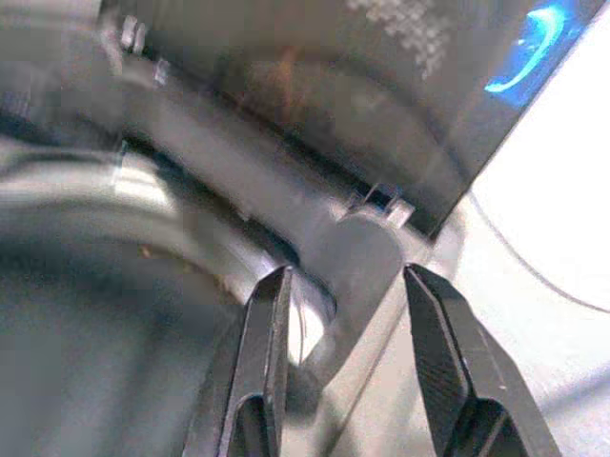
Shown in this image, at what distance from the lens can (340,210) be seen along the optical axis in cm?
34.4

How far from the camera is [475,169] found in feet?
1.049

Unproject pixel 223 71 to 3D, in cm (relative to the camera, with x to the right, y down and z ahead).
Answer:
(-8.8, -16.6, 41.1)

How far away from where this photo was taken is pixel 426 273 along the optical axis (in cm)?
10.3

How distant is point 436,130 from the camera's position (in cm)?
32.2

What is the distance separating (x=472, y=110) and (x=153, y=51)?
13.76 inches

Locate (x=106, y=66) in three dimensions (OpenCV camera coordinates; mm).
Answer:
(-218, -176, 419)

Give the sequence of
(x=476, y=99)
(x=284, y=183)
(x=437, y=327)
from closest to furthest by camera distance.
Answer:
1. (x=437, y=327)
2. (x=476, y=99)
3. (x=284, y=183)

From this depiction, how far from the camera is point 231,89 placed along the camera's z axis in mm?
412

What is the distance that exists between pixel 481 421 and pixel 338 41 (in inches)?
13.12

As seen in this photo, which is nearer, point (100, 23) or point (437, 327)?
point (437, 327)

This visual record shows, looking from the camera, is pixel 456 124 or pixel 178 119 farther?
pixel 178 119

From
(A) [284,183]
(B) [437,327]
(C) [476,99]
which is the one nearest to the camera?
(B) [437,327]

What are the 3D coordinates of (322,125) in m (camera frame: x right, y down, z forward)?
(0.016, -0.098, 0.371)

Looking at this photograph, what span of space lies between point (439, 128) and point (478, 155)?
0.039 meters

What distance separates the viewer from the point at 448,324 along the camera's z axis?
0.273ft

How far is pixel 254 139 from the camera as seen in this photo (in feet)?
1.293

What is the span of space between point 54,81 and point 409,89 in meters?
0.377

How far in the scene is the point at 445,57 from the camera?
302 mm

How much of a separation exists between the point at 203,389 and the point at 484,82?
30.7 centimetres

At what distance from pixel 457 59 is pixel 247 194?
23.4 cm

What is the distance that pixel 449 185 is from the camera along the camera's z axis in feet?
1.089

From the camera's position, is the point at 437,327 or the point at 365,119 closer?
the point at 437,327
